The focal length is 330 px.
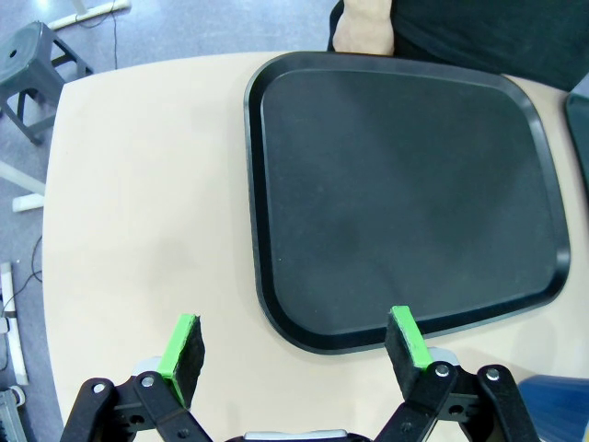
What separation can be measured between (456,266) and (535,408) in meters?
0.17

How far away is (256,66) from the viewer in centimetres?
29.1

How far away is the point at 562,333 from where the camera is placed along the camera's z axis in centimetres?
28.2

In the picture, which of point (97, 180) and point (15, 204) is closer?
point (97, 180)

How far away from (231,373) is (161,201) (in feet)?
0.49

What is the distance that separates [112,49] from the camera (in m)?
1.18

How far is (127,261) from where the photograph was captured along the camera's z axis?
0.25 m

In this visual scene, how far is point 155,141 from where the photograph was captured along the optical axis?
0.875 feet

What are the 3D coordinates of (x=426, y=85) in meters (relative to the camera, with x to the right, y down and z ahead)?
(0.138, -0.146, 0.307)

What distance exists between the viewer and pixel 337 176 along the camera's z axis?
276 mm

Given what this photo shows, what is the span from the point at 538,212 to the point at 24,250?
1537 millimetres

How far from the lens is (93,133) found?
0.857ft

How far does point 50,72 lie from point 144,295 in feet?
3.61

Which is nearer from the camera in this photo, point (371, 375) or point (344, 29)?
point (371, 375)

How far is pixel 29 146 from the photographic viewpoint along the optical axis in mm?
1086

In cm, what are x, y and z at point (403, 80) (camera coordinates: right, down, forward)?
(11.1, -14.7, 30.4)

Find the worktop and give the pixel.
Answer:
(138,202)
